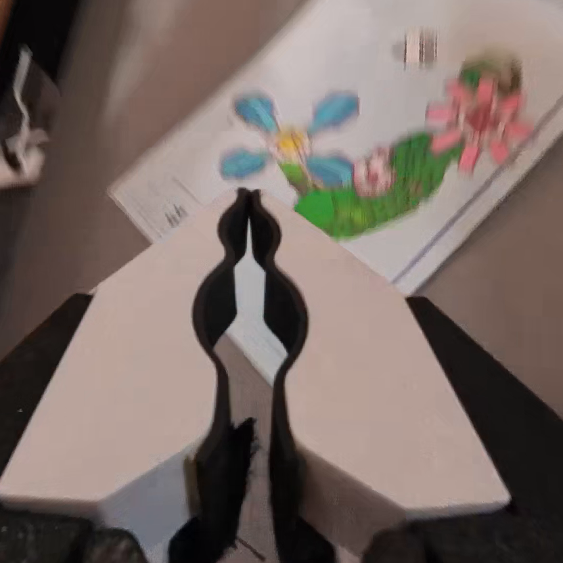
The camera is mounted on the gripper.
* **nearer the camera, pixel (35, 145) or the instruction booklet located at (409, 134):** the instruction booklet located at (409, 134)
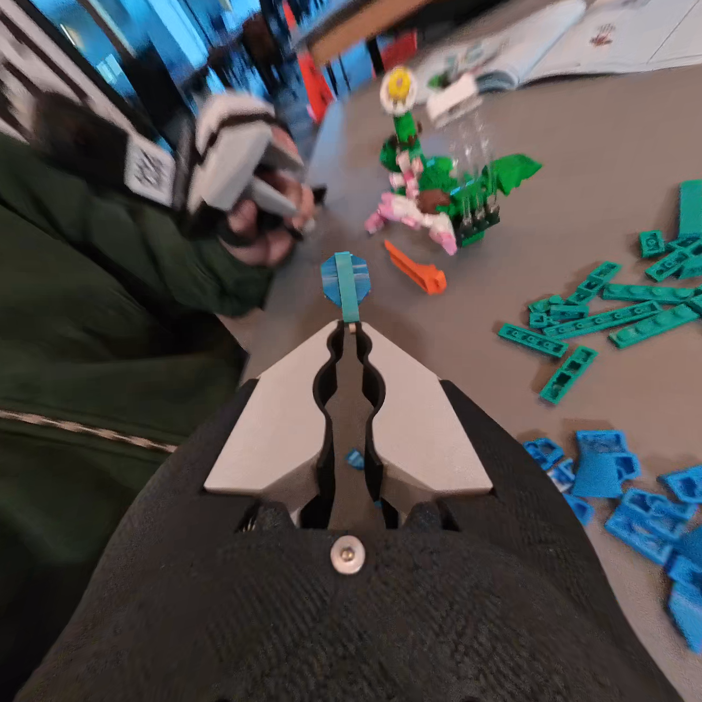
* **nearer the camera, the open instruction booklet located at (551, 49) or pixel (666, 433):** pixel (666, 433)
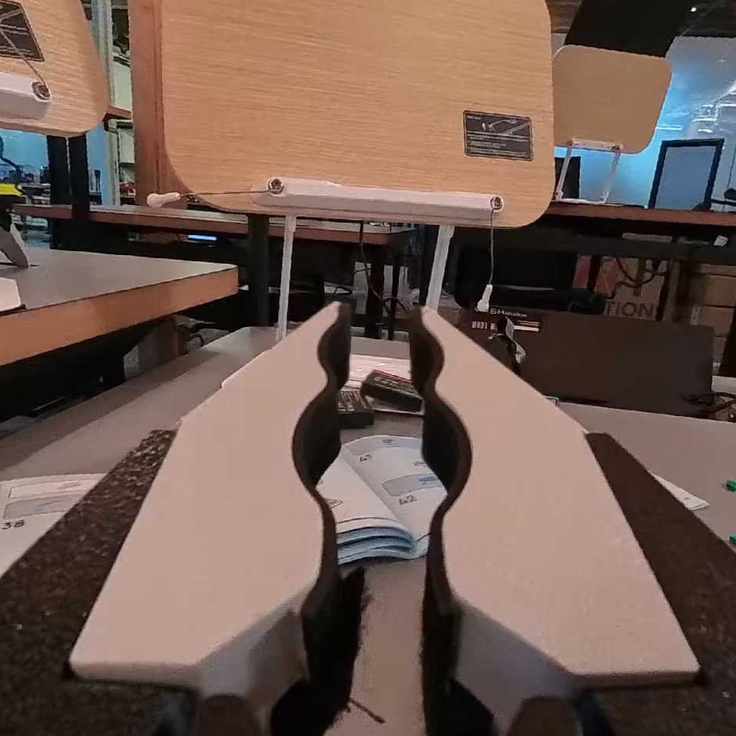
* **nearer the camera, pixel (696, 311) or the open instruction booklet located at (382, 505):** the open instruction booklet located at (382, 505)
